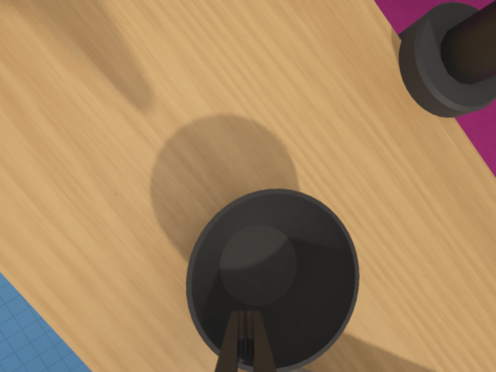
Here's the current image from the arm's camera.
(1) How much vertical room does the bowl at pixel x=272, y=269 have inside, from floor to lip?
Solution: 0.040m
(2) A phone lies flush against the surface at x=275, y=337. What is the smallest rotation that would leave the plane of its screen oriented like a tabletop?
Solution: 62°
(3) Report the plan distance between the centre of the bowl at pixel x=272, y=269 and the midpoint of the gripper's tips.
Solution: 0.029m
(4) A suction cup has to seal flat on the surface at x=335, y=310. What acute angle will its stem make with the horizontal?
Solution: 18°
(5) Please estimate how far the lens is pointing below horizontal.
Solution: 77°
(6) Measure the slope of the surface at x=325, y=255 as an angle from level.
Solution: 62°
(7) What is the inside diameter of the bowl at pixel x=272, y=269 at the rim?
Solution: 0.095m
